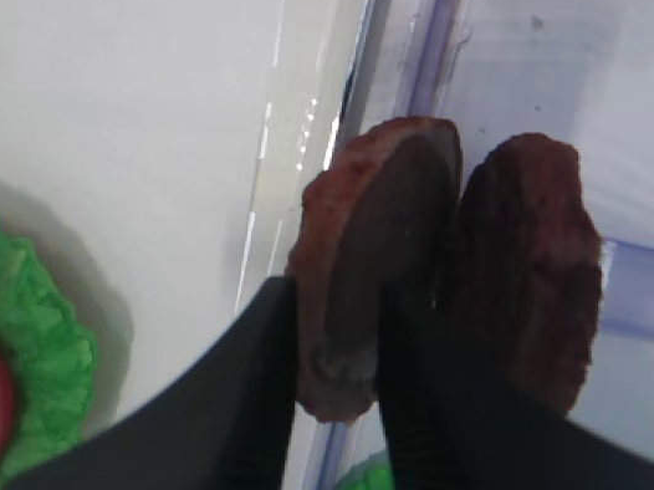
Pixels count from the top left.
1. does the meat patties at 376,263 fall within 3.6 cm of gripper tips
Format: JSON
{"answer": true}
